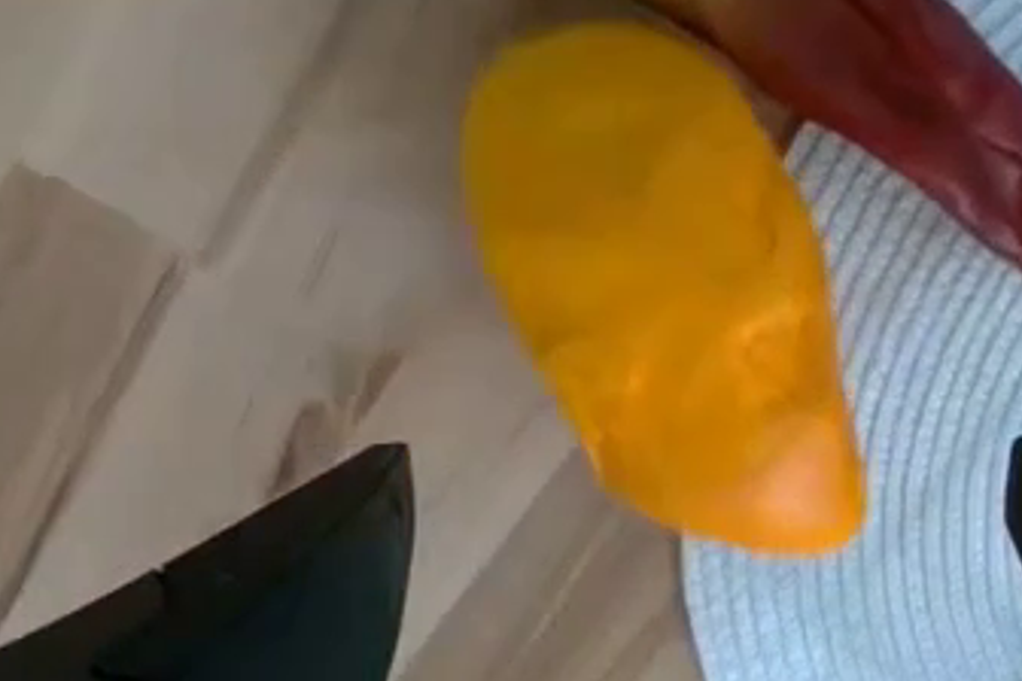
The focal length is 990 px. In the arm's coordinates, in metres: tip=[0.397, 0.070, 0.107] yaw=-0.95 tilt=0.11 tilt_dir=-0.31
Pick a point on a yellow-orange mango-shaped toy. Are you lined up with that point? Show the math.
Yellow-orange mango-shaped toy: at (667, 281)
Going straight down, the gripper lands at: (647, 312)
Gap right in the image ≈ 0.004 m
Gap up in the image ≈ 0.006 m
Image right, in the arm's axes = (cos(yaw), sin(yaw)) = (cos(-0.95), sin(-0.95)) = (0.582, -0.813)
Image up, in the arm's axes = (-sin(yaw), cos(yaw)) = (0.813, 0.582)
Move = gap right × image right + gap up × image up = 0.004 × (0.582, -0.813) + 0.006 × (0.813, 0.582) = (0.007, 0.000) m
Goal = tip + move = (0.397, 0.070) + (0.007, 0.000) = (0.404, 0.070) m
Length of the move = √(0.007² + 0.000²) = 0.007 m
Lined up (within 0.02 m)? 0.007 < 0.02, so yes
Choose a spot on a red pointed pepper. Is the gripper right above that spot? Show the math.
Red pointed pepper: at (865, 38)
Going straight down, the gripper lands at: (647, 312)
Gap right in the image ≈ 0.044 m
Gap up in the image ≈ 0.046 m
Image right, in the arm's axes = (cos(yaw), sin(yaw)) = (cos(-0.95), sin(-0.95)) = (0.582, -0.813)
Image up, in the arm's axes = (-sin(yaw), cos(yaw)) = (0.813, 0.582)
Move = gap right × image right + gap up × image up = 0.044 × (0.582, -0.813) + 0.046 × (0.813, 0.582) = (0.063, -0.009) m
Goal = tip + move = (0.397, 0.070) + (0.063, -0.009) = (0.460, 0.061) m
Length of the move = √(0.063² + (-0.009)²) = 0.064 m
Lined up (within 0.02 m)? 0.064 ≥ 0.02, so no
